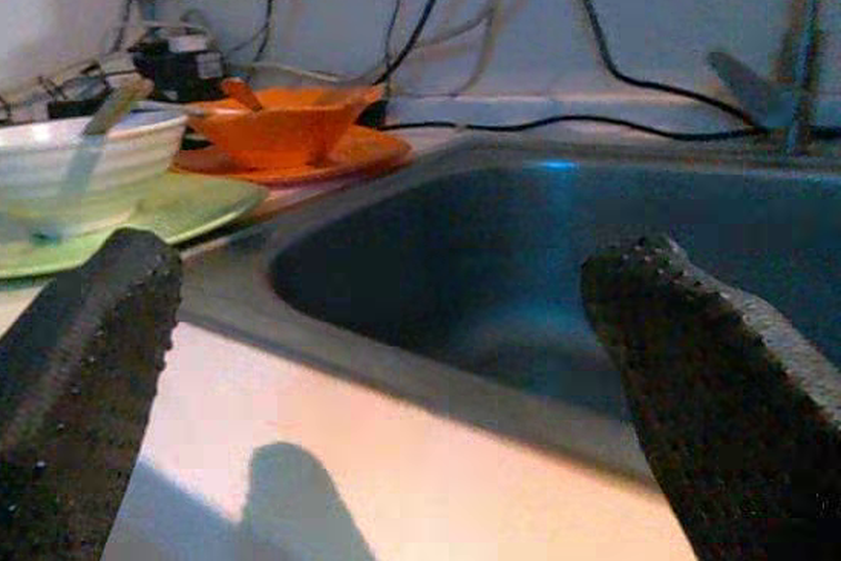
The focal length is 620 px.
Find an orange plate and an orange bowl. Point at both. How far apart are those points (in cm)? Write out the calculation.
Orange plate: at (366, 147), depth ≈ 57.3 cm
Orange bowl: at (294, 132), depth ≈ 51.6 cm
Gap across the image ≈ 6.2 cm
Depth gap = 57.3 − 51.6 = 5.7 cm
Distance = √(gap across the image² + depth gap²) = √(6.2² + 5.7²) = 8.4 cm
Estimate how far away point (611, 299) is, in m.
0.093
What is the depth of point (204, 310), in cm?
27.9
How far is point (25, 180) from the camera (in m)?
0.346
